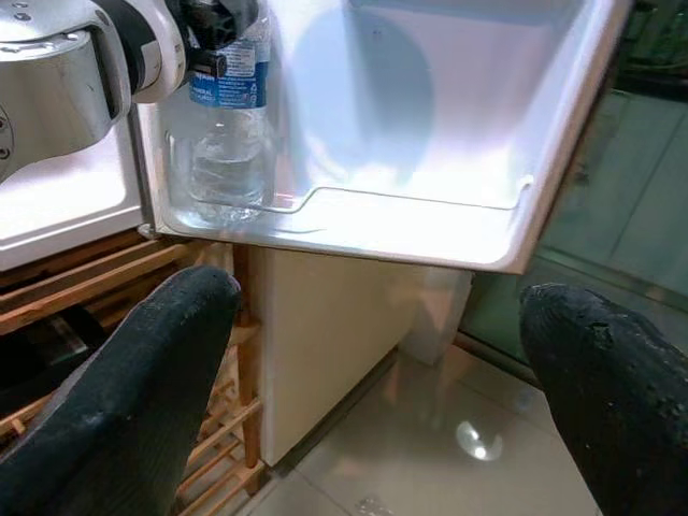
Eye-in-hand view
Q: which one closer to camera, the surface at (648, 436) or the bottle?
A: The surface at (648, 436)
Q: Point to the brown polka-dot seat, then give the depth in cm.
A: Not found
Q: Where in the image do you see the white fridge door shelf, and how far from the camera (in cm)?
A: (355, 220), 41.3 cm
